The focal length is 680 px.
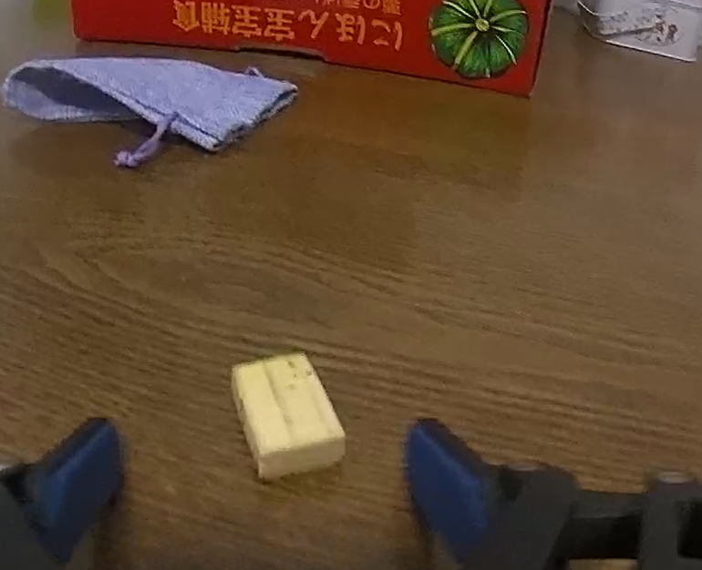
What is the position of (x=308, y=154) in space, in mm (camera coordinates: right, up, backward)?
(-19, 60, -307)

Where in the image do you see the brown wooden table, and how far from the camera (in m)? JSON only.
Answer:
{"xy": [583, 273], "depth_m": 0.247}

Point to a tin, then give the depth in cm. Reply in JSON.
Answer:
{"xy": [646, 14], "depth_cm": 52.2}

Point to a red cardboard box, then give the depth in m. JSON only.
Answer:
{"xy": [309, 27], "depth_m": 0.403}

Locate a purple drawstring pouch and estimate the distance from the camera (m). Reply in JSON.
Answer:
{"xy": [154, 97], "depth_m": 0.305}

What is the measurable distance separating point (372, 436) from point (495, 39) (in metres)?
0.286

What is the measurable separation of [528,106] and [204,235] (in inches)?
9.02

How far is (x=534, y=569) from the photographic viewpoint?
6.9 cm

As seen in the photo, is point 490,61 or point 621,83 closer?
point 490,61

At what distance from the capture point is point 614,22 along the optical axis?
1.747 feet

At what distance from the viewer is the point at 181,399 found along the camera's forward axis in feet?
0.593

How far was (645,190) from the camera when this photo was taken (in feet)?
1.020

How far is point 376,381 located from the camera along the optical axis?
19.3 cm

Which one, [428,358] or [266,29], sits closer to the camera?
[428,358]

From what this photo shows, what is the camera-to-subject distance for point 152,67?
33.7cm

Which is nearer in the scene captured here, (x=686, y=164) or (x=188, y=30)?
(x=686, y=164)

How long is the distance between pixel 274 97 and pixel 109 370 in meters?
0.199

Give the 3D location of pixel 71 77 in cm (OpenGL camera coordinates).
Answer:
(-13.8, 10.5, -30.8)

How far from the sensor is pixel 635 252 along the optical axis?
26.4 centimetres

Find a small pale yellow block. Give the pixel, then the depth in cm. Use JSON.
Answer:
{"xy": [288, 416], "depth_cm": 16.3}

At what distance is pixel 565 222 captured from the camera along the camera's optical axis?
276 millimetres

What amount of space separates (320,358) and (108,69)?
0.207 meters
